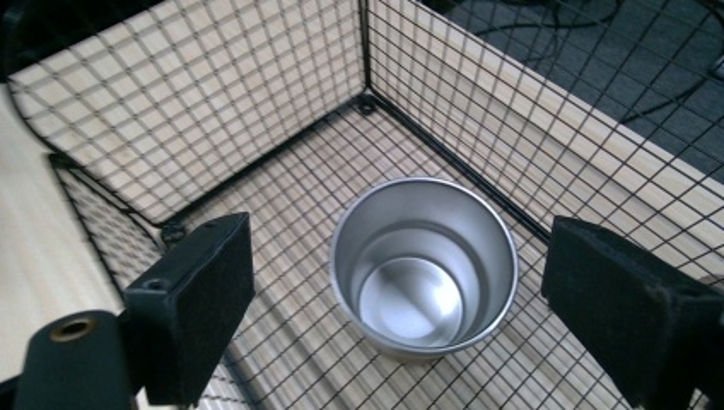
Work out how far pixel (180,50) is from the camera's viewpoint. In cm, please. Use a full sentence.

Pixel (180,50) sits 36.1 centimeters from the camera.

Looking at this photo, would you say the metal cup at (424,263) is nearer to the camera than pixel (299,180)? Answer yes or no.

Yes

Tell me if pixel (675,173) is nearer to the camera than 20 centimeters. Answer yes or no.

No

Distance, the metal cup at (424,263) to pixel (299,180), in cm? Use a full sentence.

Measured in 3D, the distance from the metal cup at (424,263) to pixel (299,180) is 11.4 centimeters.

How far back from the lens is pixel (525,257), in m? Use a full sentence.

The range from the camera to pixel (525,257) is 0.243 meters.

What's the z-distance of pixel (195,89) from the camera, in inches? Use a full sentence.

The camera is separated from pixel (195,89) by 13.2 inches.

